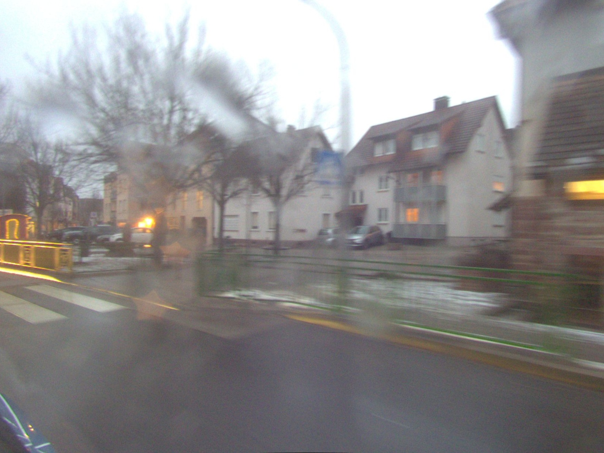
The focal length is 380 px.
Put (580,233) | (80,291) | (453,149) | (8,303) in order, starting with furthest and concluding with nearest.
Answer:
1. (453,149)
2. (80,291)
3. (8,303)
4. (580,233)

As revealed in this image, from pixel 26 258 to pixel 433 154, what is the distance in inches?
968

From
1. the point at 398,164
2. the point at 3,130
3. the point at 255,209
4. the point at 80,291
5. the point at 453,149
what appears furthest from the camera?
the point at 255,209

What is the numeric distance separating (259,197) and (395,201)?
11.1 meters

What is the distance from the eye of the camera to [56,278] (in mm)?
11038

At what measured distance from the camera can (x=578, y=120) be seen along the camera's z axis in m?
7.79

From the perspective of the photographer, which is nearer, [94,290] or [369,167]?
[369,167]

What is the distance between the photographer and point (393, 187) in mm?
30885

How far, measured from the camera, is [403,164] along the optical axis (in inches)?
1129

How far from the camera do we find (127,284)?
9.85 metres

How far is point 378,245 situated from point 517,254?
63.9 feet

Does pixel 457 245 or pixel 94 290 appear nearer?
pixel 94 290

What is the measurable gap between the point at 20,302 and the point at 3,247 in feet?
29.3

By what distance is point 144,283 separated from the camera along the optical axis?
999 centimetres

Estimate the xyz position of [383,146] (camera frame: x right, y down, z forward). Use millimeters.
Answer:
(6971, -6648, 31907)

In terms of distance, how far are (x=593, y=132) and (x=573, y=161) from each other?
39.5 inches

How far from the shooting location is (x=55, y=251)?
515 inches

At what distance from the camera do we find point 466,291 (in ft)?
27.4

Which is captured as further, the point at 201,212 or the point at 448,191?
the point at 201,212

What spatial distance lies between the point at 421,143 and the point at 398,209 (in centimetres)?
534

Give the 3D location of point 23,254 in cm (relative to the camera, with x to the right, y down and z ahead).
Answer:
(-972, 95, 1340)

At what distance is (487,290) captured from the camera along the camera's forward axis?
8086 mm

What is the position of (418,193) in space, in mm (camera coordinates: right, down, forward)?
(8602, -2373, 27555)
